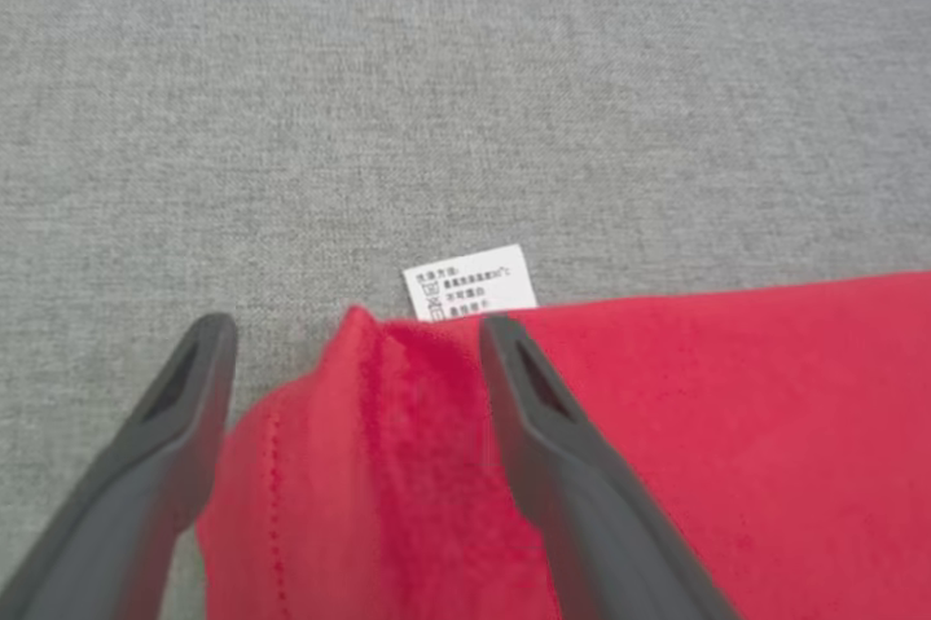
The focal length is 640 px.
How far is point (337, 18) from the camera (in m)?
0.161
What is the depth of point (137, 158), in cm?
14.2
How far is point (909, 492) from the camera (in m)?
0.124
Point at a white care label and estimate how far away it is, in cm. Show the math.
Location: (469, 282)
Edges: (411, 301), (529, 273)
Apparent size = sqrt((529 - 411)**2 + (301 - 273)**2) = 121 px
Real size ~ 2.7 cm
Depth = focal length * real size / apparent size = 640 * 2.7 / 121 = 14.3 cm
